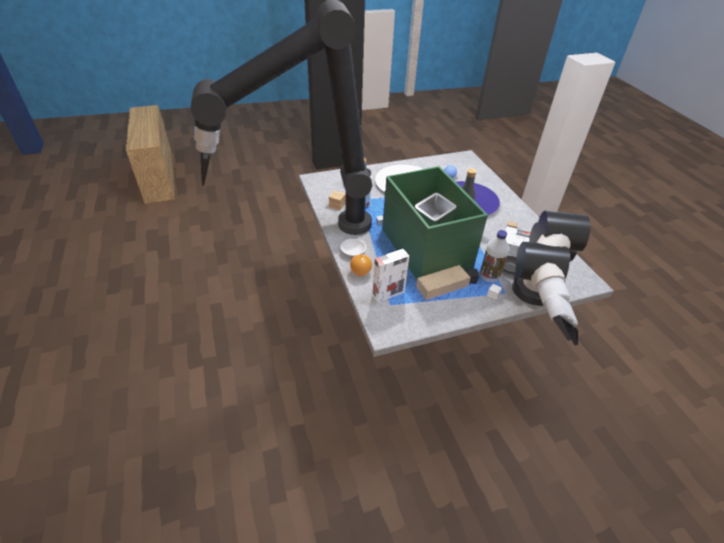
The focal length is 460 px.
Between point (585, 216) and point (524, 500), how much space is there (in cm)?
100.7

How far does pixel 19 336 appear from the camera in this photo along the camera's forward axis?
2.03 metres

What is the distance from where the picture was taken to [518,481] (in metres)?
1.63

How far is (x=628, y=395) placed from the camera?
1.90m

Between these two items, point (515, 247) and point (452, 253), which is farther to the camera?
point (515, 247)

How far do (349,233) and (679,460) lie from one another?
4.863ft

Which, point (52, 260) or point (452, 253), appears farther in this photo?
point (52, 260)

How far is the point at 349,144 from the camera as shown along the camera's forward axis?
4.601 feet

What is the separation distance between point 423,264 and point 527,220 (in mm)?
563

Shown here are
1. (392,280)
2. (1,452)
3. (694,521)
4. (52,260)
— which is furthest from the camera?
(52,260)

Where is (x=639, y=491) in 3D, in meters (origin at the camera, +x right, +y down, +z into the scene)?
(0.977, 0.776, 1.611)

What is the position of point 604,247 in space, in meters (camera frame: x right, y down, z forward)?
(1.380, -0.137, 2.607)

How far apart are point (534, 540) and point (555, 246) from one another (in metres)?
0.99

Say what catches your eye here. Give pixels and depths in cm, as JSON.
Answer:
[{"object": "cube", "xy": [337, 200], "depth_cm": 170.2}, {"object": "bottle", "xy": [495, 257], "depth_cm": 139.6}, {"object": "box", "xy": [442, 282], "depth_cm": 139.9}]

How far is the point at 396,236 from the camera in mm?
1536

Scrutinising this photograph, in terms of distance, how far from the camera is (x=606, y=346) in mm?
2084

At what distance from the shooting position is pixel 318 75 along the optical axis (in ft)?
8.90

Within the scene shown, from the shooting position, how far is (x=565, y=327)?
1052mm
